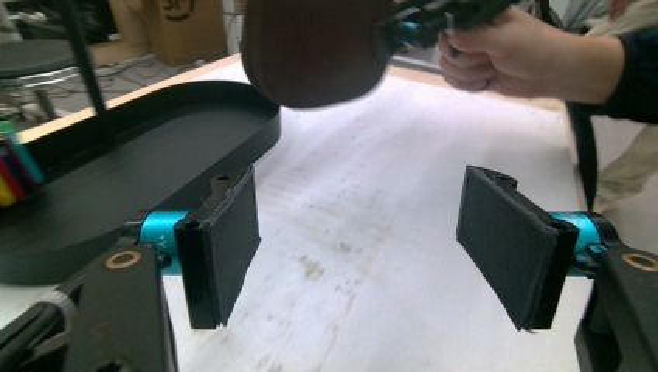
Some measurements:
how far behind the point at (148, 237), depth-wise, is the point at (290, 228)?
7.0 inches
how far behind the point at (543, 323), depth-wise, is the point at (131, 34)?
90.4 inches
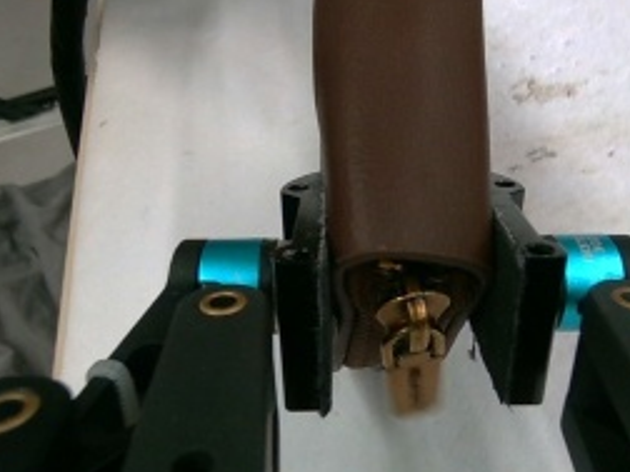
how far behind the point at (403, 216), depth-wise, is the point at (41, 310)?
7.4 inches
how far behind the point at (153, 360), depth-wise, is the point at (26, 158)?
45.2 inches
